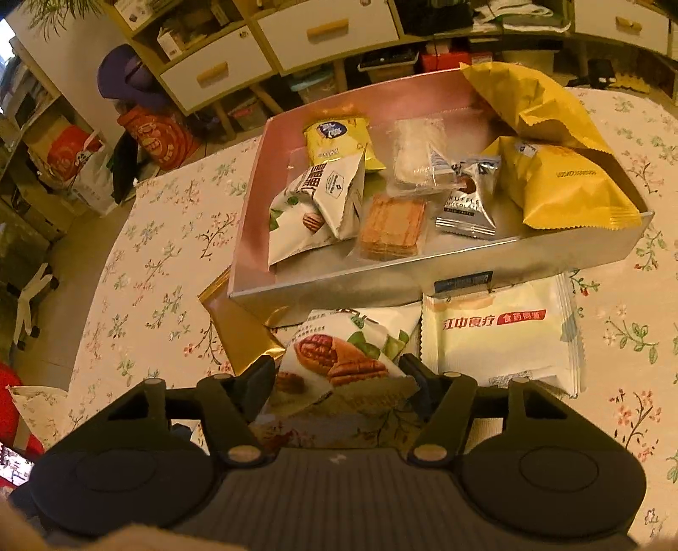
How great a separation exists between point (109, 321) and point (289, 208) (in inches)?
10.49

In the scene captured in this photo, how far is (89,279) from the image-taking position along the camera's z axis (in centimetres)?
108.1

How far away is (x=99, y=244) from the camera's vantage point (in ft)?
3.876

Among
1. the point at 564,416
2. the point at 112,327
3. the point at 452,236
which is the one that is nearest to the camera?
the point at 564,416

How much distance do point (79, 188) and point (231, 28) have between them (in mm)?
1062

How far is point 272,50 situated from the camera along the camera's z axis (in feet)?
2.381

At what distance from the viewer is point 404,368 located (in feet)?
0.394

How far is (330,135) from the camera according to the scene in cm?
24.0

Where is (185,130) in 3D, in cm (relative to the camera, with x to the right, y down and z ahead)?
(-62.7, -65.7, 108.2)

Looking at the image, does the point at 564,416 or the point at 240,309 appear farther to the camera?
the point at 240,309

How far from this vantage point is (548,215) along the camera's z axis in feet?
0.381

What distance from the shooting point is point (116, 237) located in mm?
1118

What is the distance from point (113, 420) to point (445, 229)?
193 mm

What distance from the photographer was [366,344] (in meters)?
0.128

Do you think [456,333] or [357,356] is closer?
[357,356]

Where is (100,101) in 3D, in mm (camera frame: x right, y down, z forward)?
(-1178, -931, 1024)

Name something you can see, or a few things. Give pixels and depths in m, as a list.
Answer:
- pink box (250, 237): 0.200 m
- white sachet (500, 339): 0.138 m
- pecan snack bag (339, 360): 0.125 m

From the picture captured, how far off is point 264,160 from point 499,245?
195 mm
